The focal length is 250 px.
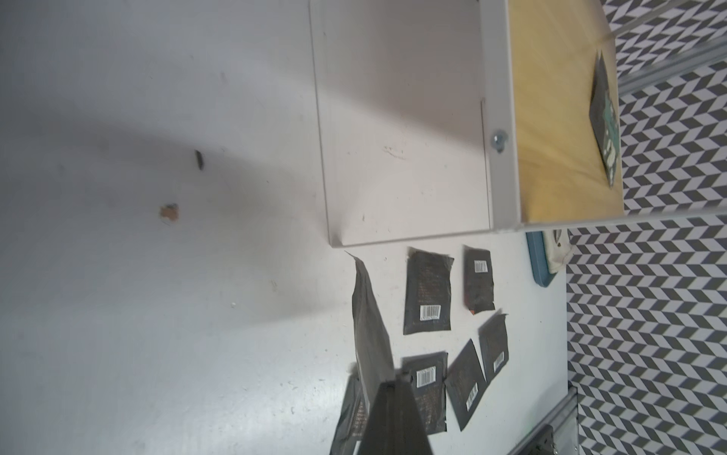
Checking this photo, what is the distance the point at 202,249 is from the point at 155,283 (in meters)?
0.031

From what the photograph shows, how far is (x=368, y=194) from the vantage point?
0.272 meters

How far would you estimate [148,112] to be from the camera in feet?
0.530

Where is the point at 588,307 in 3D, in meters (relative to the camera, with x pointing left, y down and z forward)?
(-0.576, 0.172, 0.701)

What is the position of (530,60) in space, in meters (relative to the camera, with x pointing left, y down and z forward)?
(-0.074, -0.083, 0.126)

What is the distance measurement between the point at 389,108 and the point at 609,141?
221mm

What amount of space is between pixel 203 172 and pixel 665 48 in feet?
2.862

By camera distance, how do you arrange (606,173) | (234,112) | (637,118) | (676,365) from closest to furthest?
(234,112)
(606,173)
(676,365)
(637,118)

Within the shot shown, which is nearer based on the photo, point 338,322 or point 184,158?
point 184,158

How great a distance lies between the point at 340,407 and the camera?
0.782 ft

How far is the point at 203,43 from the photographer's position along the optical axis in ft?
0.596

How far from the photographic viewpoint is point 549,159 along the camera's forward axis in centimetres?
13.9

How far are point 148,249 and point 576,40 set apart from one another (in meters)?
0.315

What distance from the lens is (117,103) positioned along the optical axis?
153 mm

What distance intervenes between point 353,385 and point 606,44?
0.400 m

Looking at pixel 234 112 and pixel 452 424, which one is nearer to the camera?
pixel 234 112

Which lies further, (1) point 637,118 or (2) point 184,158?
(1) point 637,118

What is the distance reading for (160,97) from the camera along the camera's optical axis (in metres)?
0.166

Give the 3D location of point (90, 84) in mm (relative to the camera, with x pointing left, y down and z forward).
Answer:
(166, -84, 146)

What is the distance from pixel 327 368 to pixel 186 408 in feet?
0.341

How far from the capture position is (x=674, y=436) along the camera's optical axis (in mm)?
569

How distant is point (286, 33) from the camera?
220 mm

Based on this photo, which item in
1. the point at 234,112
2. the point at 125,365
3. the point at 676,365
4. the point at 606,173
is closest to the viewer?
the point at 125,365
